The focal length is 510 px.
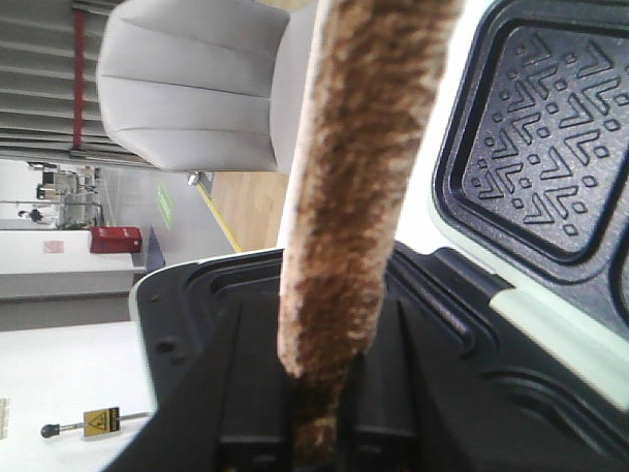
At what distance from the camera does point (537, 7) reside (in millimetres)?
249

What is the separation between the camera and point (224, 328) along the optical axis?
0.10 metres

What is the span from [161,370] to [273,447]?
0.449 ft

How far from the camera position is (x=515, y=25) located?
26.3 cm

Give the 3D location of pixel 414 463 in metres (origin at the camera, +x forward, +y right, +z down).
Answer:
(0.081, 0.016, 0.035)

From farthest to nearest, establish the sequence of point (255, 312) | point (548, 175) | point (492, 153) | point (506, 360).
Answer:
point (492, 153) → point (548, 175) → point (506, 360) → point (255, 312)

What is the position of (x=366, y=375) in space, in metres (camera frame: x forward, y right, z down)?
(0.088, 0.009, 0.024)

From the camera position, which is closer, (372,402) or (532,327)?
(372,402)

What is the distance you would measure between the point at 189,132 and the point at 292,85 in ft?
0.99

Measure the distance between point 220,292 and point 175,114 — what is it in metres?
1.19

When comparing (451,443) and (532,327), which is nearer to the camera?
(451,443)

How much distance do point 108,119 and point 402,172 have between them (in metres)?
1.41

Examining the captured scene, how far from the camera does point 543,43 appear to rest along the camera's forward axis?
25.0cm

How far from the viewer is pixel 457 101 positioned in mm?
305

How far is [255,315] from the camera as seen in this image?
101 millimetres

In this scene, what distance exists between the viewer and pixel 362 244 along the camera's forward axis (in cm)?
8.0

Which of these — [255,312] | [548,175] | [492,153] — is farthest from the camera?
[492,153]

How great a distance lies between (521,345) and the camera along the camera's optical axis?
0.23 metres

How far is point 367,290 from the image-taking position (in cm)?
8.4

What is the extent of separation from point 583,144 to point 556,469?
20.5 cm

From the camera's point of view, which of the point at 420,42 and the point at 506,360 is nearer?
the point at 420,42

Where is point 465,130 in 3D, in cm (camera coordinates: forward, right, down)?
(30.0, 9.0, -6.3)

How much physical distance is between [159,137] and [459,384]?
133.0 centimetres
